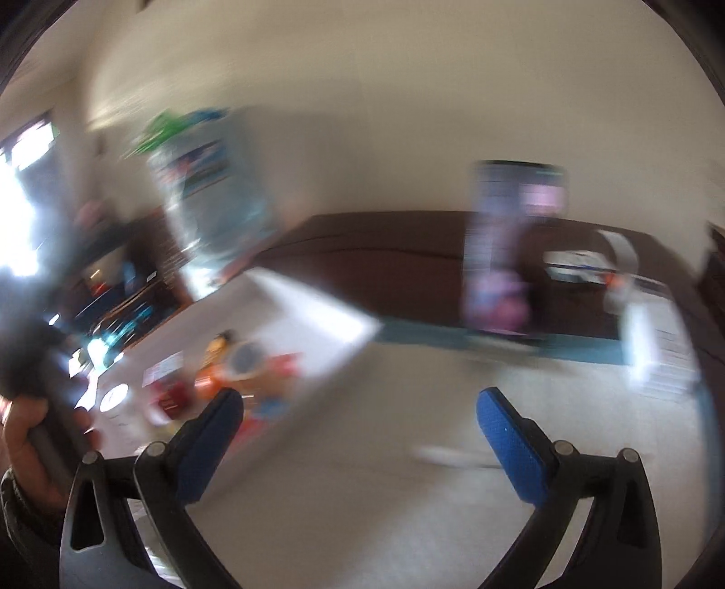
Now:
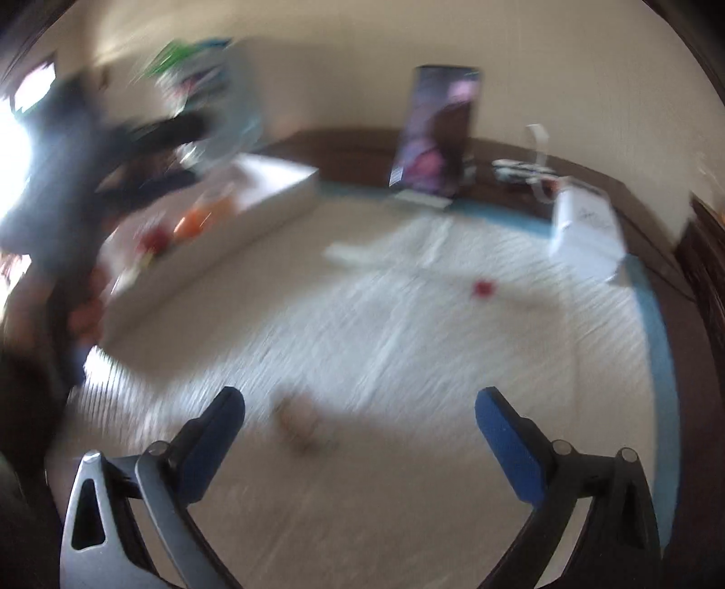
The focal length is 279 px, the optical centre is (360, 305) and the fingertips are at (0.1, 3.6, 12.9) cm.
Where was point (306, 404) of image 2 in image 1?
out of view
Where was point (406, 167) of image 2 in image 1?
[481, 305]
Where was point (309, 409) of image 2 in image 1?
out of view
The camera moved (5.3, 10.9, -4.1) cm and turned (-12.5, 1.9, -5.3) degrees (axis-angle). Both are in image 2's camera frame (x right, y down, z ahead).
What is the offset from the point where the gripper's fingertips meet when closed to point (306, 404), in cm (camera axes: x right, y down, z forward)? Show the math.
Same point in image 1: out of view, so can't triangulate
Estimated depth: about 13.0 cm
Right of the camera: about -2.7 cm
Down from the camera: about 4.9 cm
From the fingertips = (right, down, depth) - fingertips = (-2.7, 4.9, 13.0) - (0.1, 3.6, 12.9) = (-2.8, 1.3, 0.1) cm
Would the fingertips close on that exact spot? maybe
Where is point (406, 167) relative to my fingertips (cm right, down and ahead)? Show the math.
Same point in image 1: (481, 305)
Lens distortion: too large to triangulate
Estimated depth: about 27.3 cm
Right of the camera: about 5.0 cm
Down from the camera: about -14.9 cm
From the fingertips = (right, down, depth) - fingertips = (5.0, -14.9, 27.3) - (0.1, 3.6, 12.9) = (4.9, -18.5, 14.4) cm
Would the fingertips close on that exact spot? no
